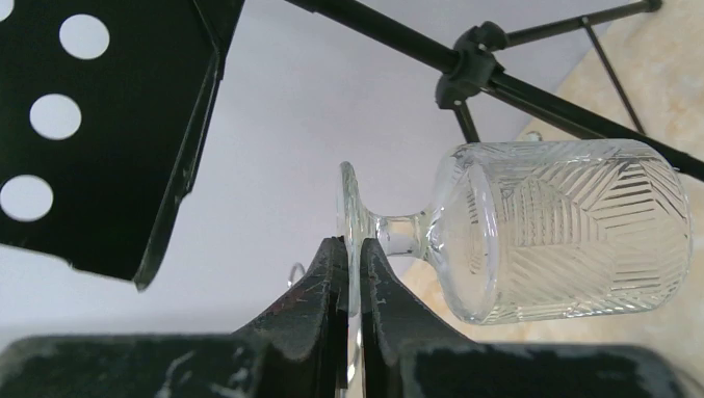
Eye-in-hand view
the spot at (205, 17) depth from viewpoint	21.9 centimetres.
Euclidean the spot at (513, 296)–the spot at (205, 17)	18.8 centimetres.
depth at the spot at (513, 296)	14.3 centimetres.
closer one (the spot at (174, 95), the spot at (145, 309))	The spot at (174, 95).
the spot at (429, 296) distance from lens	75.7 centimetres.
Distance (the spot at (429, 296), the spot at (276, 226))	28.2 centimetres.
distance from camera to the spot at (276, 226)	72.7 centimetres.
distance camera to the spot at (583, 42)	57.9 centimetres.
